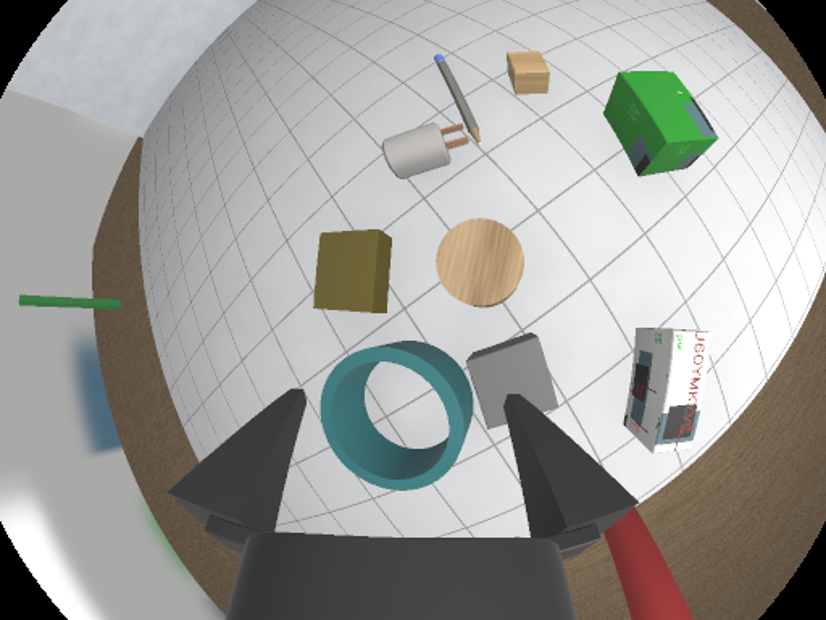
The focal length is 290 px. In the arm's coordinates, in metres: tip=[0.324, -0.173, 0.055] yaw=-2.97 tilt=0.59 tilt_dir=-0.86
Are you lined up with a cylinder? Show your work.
Cylinder: pixel (479, 262)
Going straight down, the gripper lands at: (428, 382)
Offset right in the image ≈ 0.025 m
Offset up in the image ≈ 0.068 m
Image right, in the arm's axes = (cos(yaw), sin(yaw)) = (cos(-2.97), sin(-2.97)) = (-0.985, -0.171)
Image up, in the arm's axes = (-sin(yaw), cos(yaw)) = (0.171, -0.985)
Move = offset right * image right + offset up * image up = 0.025 * (-0.985, -0.171) + 0.068 * (0.171, -0.985) = (-0.013, -0.071) m
Goal = tip + move = (0.324, -0.173) + (-0.013, -0.071) = (0.311, -0.244) m
Distance to move = sqrt((-0.013)^2 + (-0.071)^2) = 0.072 m
Lined up (within 0.02 m)? 0.072 >= 0.02, so no
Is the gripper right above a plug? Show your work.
Plug: pixel (420, 149)
Going straight down, the gripper lands at: (428, 382)
Offset right in the image ≈ -0.012 m
Offset up in the image ≈ 0.146 m
Image right, in the arm's axes = (cos(yaw), sin(yaw)) = (cos(-2.97), sin(-2.97)) = (-0.985, -0.171)
Image up, in the arm's axes = (-sin(yaw), cos(yaw)) = (0.171, -0.985)
Move = offset right * image right + offset up * image up = -0.012 * (-0.985, -0.171) + 0.146 * (0.171, -0.985) = (0.037, -0.142) m
Goal = tip + move = (0.324, -0.173) + (0.037, -0.142) = (0.361, -0.315) m
Distance to move = sqrt(0.037^2 + (-0.142)^2) = 0.147 m
Lined up (within 0.02 m)? 0.147 >= 0.02, so no
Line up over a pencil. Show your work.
Pencil: pixel (458, 99)
Going straight down, the gripper lands at: (428, 382)
Offset right in the image ≈ 0.011 m
Offset up in the image ≈ 0.212 m
Image right, in the arm's axes = (cos(yaw), sin(yaw)) = (cos(-2.97), sin(-2.97)) = (-0.985, -0.171)
Image up, in the arm's axes = (-sin(yaw), cos(yaw)) = (0.171, -0.985)
Move = offset right * image right + offset up * image up = 0.011 * (-0.985, -0.171) + 0.212 * (0.171, -0.985) = (0.025, -0.211) m
Goal = tip + move = (0.324, -0.173) + (0.025, -0.211) = (0.349, -0.384) m
Distance to move = sqrt(0.025^2 + (-0.211)^2) = 0.212 m
Lined up already (within 0.02 m)? 0.212 >= 0.02, so no
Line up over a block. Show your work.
Block: pixel (354, 272)
Going straight down, the gripper lands at: (428, 382)
Offset right in the image ≈ -0.060 m
Offset up in the image ≈ 0.064 m
Image right, in the arm's axes = (cos(yaw), sin(yaw)) = (cos(-2.97), sin(-2.97)) = (-0.985, -0.171)
Image up, in the arm's axes = (-sin(yaw), cos(yaw)) = (0.171, -0.985)
Move = offset right * image right + offset up * image up = -0.060 * (-0.985, -0.171) + 0.064 * (0.171, -0.985) = (0.070, -0.053) m
Goal = tip + move = (0.324, -0.173) + (0.070, -0.053) = (0.394, -0.226) m
Distance to move = sqrt(0.070^2 + (-0.053)^2) = 0.088 m
Lined up already (within 0.02 m)? 0.088 >= 0.02, so no
